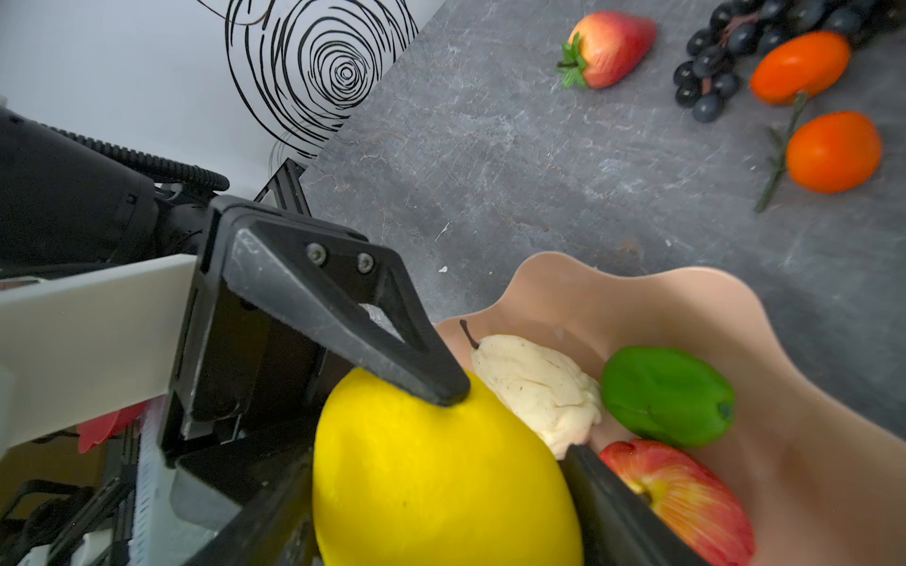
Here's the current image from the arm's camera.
Determine if the green lime sits right or left of the big yellow fruit at column 441, row 480 in the picture. right
If the robot picked up the beige pear, would it need to carry it left or right to reach the red apple? right
Without touching the camera, which way should the peach-pink fruit bowl at column 637, row 294 be moved sideways so that it's centred horizontally in the frame? left
Given the red apple, is the peach-pink fruit bowl at column 637, row 294 down or up from it in the picture? up
If the gripper travels 20 cm the way it's pointing, do its fingertips pass the point level with the peach-pink fruit bowl at column 637, row 294? Return a boolean. true
Relative to where the green lime is in the frame, is the peach-pink fruit bowl at column 637, row 294 up or down? up
